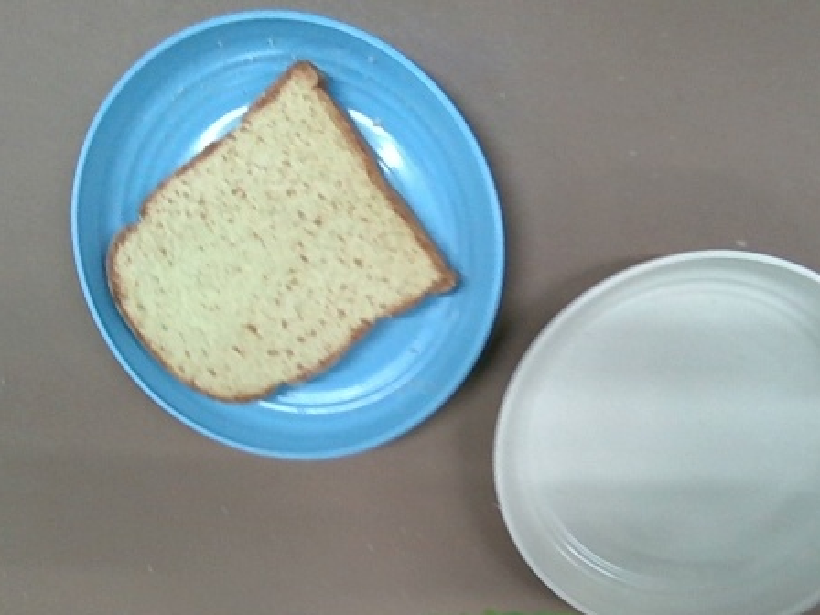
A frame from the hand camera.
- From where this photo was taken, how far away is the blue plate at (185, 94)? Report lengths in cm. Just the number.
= 31.9
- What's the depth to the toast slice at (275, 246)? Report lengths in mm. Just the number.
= 325
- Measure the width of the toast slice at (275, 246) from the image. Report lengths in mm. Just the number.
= 140
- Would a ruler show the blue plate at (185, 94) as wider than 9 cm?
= Yes.
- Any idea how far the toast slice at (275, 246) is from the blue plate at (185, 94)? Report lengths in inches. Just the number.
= 3.1
